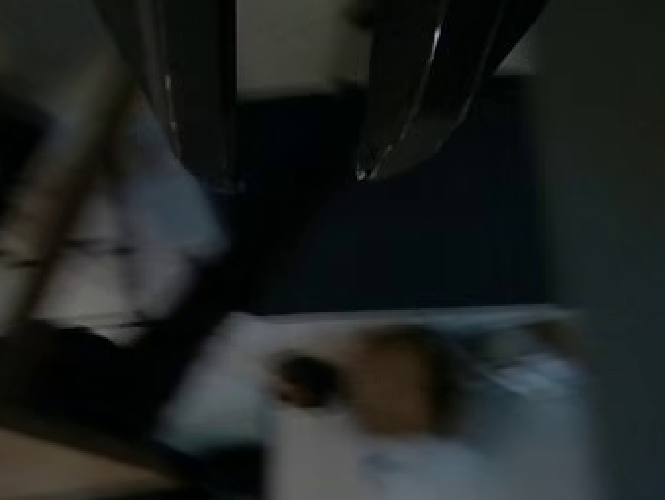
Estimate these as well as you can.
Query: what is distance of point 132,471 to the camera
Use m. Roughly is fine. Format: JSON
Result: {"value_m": 0.84}
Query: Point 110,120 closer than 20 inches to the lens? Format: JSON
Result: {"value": false}
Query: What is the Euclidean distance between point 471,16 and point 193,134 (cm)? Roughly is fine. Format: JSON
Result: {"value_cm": 3}
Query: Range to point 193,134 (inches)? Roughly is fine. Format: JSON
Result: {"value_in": 3}
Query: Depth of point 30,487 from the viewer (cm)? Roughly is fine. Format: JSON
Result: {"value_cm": 81}
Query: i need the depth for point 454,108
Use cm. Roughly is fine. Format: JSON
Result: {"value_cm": 9}
